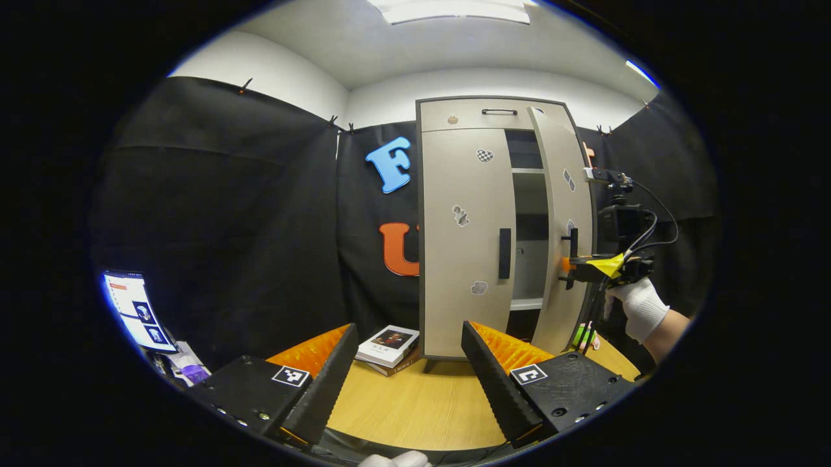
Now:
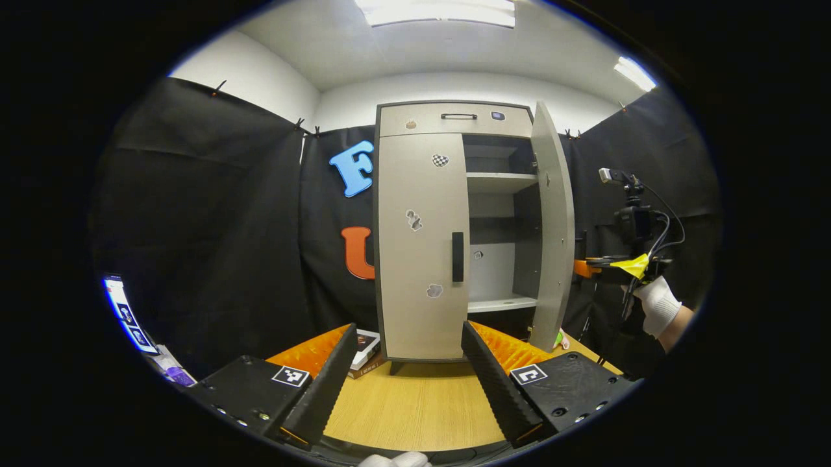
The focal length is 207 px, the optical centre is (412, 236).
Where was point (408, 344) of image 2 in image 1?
[446, 342]
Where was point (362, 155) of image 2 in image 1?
[399, 152]
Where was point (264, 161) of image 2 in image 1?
[299, 158]
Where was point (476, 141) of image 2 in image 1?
[519, 137]
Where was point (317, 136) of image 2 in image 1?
[351, 133]
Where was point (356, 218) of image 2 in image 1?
[395, 214]
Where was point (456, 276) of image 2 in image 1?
[502, 273]
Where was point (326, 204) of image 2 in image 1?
[364, 200]
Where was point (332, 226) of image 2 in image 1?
[370, 222]
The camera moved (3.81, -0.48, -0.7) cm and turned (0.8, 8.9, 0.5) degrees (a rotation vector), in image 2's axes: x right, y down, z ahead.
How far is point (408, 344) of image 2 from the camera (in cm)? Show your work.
Match in image 1: (446, 342)
Lens distortion: too large to triangulate
Estimated depth ≈ 57.4 cm
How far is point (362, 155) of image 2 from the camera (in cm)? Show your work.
Match in image 1: (399, 152)
Lens distortion: too large to triangulate
Estimated depth ≈ 100.8 cm
